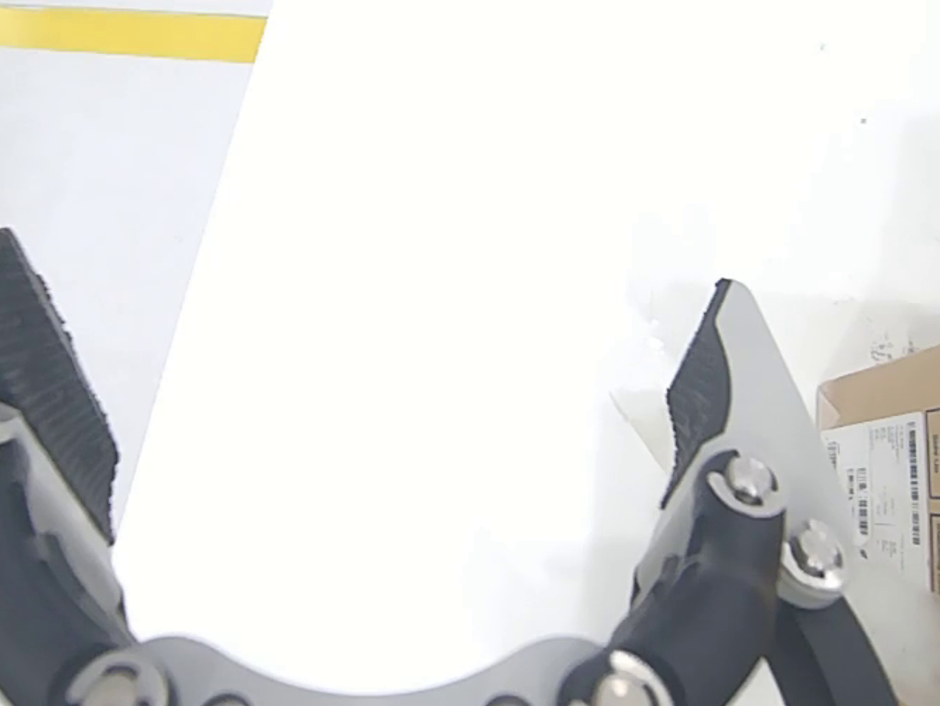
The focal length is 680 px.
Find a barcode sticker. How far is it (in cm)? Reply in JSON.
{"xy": [874, 461], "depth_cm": 28.4}
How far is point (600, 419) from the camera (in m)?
0.369
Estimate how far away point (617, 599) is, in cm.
34.0
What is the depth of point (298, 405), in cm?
39.9
